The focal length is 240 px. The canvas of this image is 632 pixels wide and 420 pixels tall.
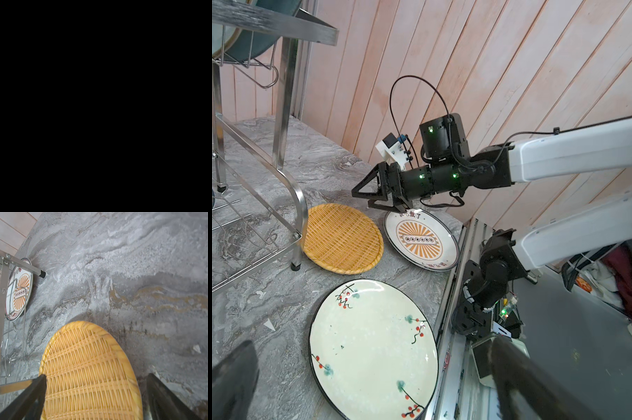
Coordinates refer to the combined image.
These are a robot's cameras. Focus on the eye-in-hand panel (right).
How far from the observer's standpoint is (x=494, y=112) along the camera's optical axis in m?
0.700

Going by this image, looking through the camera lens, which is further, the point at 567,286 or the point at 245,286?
the point at 567,286

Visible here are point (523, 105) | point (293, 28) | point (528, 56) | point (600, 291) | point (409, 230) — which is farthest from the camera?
point (600, 291)

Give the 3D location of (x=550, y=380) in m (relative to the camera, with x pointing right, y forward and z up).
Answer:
(0.037, 0.078, -0.047)

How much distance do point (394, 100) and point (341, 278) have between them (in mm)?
558

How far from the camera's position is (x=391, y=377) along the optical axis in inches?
12.85

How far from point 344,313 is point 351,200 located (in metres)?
0.295

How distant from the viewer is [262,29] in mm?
142

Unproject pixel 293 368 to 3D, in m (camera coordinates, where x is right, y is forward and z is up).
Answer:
(-0.167, 0.274, -0.193)

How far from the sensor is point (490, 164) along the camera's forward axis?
0.409 m

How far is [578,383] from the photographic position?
50.6 cm

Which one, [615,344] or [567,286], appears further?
[567,286]

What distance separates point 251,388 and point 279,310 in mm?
291

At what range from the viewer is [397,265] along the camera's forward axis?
0.500 m

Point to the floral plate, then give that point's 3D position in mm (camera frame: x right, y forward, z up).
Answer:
(373, 349), at (-74, 340, -196)

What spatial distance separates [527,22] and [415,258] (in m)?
0.570

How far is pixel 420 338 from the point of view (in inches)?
15.29

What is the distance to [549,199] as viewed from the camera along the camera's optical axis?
2.460ft
